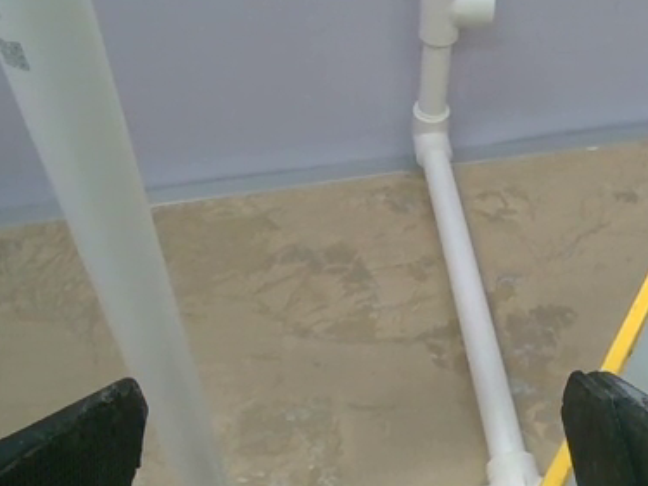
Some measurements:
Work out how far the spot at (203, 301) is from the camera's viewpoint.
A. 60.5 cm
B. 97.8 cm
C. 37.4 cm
A.
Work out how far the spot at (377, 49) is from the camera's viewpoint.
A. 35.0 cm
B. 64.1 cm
B.
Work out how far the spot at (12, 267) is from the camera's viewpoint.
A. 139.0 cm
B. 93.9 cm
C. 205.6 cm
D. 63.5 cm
D.
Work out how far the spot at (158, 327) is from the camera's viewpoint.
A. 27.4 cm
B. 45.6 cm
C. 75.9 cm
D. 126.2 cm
A.
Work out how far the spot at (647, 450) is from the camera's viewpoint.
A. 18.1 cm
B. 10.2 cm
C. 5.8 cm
B.
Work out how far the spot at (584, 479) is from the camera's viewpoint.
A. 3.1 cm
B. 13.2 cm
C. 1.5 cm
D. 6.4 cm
B.
